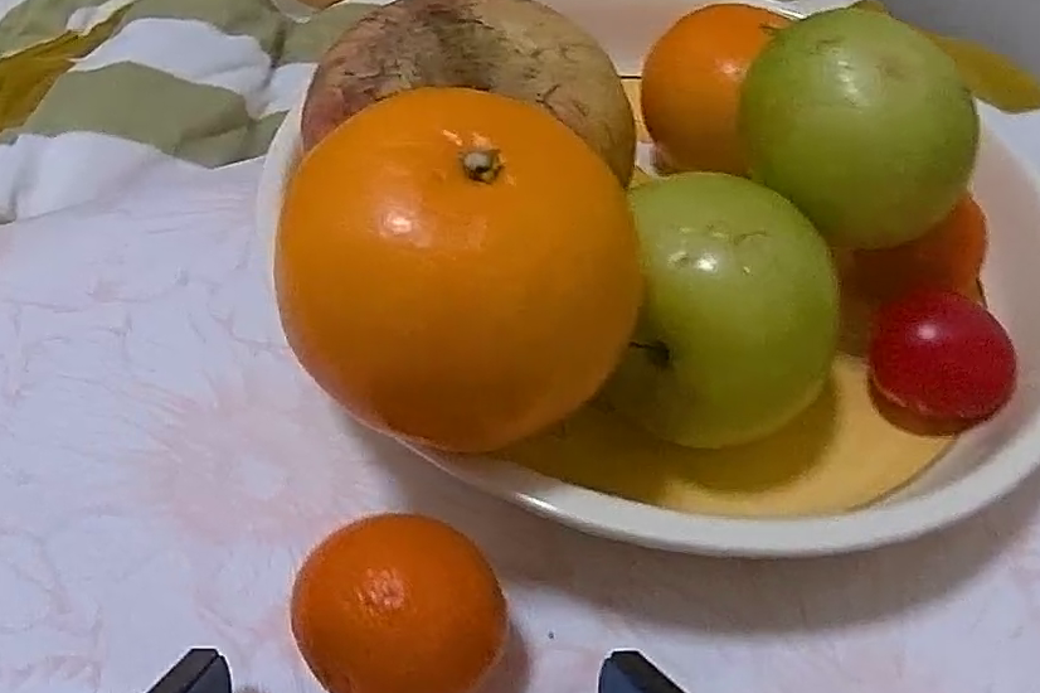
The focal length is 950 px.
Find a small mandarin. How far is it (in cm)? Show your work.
Location: (399, 620)
Endpoints: (305, 662), (497, 579)
Apparent size = sqrt((497 - 305)^2 + (662 - 579)^2) = 209 px
Physical size ≈ 3.5 cm
Distance = focal length * physical size / apparent size = 950 * 3.5 / 209 = 15.9 cm
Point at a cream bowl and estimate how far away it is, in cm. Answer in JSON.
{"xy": [1039, 378], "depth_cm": 16.9}
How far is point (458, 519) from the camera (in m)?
0.19
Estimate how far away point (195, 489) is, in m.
0.20
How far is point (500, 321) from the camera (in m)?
0.13
